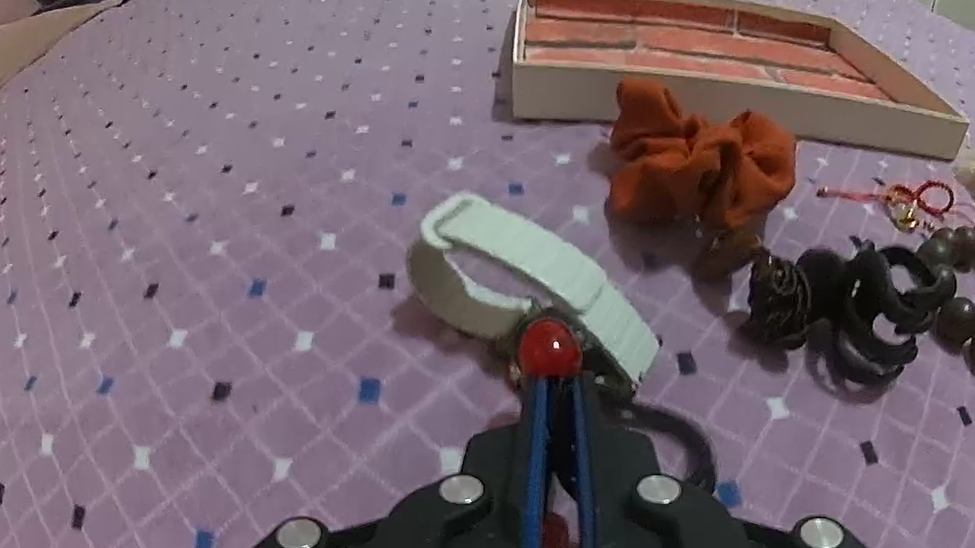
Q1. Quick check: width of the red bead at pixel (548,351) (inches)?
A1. 0.6 inches

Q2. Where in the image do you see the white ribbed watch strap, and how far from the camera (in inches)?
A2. (529,270), 5.8 inches

